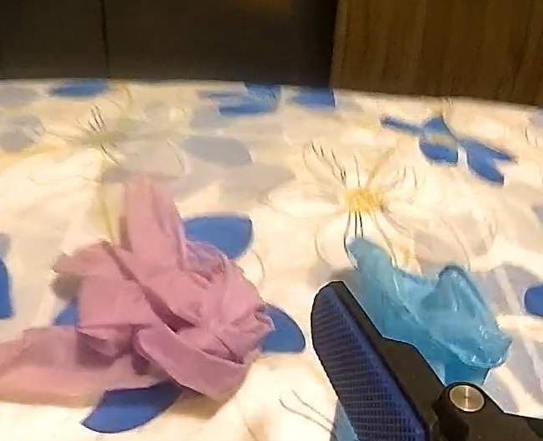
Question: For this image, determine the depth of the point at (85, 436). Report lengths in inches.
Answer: roughly 5.7 in

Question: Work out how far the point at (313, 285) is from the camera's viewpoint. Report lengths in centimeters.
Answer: roughly 21.0 cm

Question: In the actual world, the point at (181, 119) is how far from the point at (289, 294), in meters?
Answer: roughly 0.146 m

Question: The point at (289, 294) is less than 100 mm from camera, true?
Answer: no

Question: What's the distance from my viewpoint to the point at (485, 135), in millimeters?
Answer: roughly 359 mm

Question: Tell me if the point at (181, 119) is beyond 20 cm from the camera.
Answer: yes

